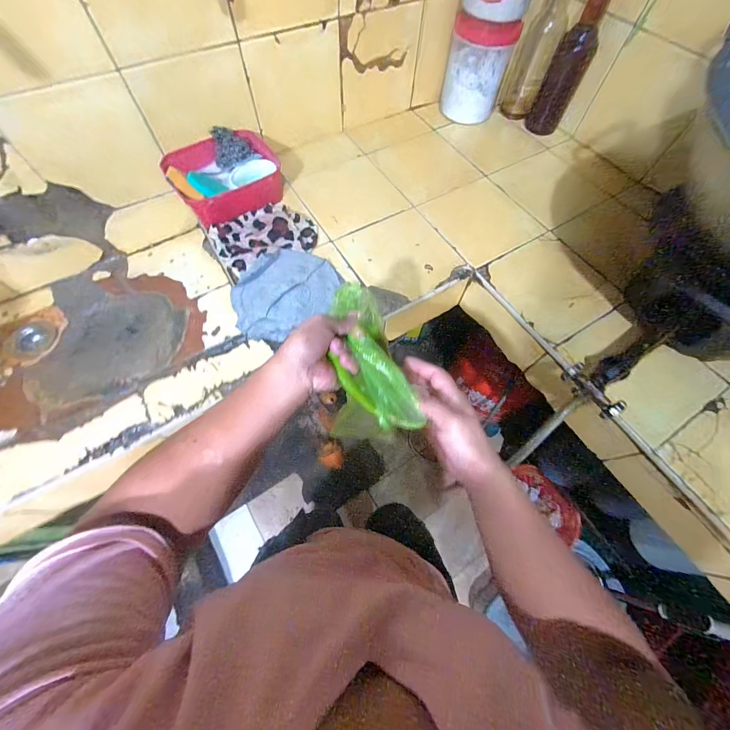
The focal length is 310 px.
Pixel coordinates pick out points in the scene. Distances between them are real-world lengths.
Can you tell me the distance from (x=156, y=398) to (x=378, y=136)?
74.4 cm

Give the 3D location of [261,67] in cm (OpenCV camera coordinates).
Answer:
(-19.3, -55.6, 58.8)

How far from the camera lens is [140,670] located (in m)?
0.148

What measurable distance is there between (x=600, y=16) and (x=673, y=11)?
4.86 inches

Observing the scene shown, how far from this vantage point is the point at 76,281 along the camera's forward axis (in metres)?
0.687

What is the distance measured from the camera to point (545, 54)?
702mm

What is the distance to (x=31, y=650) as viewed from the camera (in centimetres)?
14.6

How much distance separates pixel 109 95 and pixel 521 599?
0.879 meters

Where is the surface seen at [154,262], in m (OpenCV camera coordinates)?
(-0.479, -0.232, 0.715)

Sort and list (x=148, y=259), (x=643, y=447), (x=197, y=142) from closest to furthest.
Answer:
(x=643, y=447), (x=197, y=142), (x=148, y=259)

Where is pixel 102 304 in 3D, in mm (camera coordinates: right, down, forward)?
(-553, -127, 663)

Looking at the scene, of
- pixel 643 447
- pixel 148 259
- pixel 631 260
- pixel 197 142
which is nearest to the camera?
pixel 643 447

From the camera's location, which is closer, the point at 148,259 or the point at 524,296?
the point at 524,296

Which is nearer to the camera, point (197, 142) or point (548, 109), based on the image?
point (197, 142)

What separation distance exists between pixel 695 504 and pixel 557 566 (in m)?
0.333

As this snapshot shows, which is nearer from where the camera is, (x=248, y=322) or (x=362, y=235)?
(x=248, y=322)

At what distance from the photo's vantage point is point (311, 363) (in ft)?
1.050

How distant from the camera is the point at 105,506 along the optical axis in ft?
0.813

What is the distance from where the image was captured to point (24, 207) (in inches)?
22.38

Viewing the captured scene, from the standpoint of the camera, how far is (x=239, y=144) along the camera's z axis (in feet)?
2.074

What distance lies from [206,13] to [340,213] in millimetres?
347

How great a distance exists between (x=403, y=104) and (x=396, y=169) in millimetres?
217

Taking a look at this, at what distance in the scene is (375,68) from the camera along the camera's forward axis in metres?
0.684
